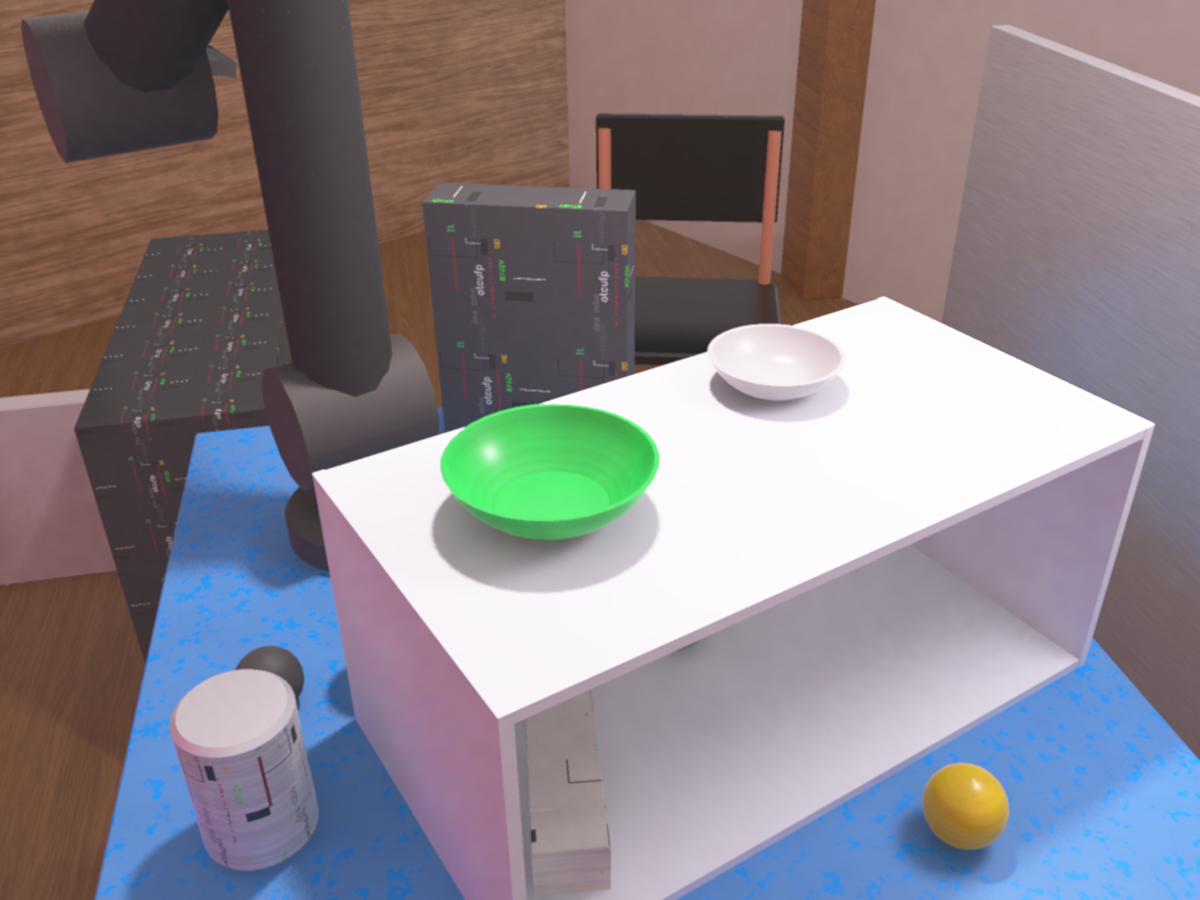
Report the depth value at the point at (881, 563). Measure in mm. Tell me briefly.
Roughly 954 mm from the viewpoint.
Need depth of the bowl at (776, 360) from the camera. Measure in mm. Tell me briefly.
818 mm.
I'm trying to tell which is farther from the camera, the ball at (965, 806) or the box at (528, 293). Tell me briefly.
The box is the farther one.
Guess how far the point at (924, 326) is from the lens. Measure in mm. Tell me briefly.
About 877 mm.
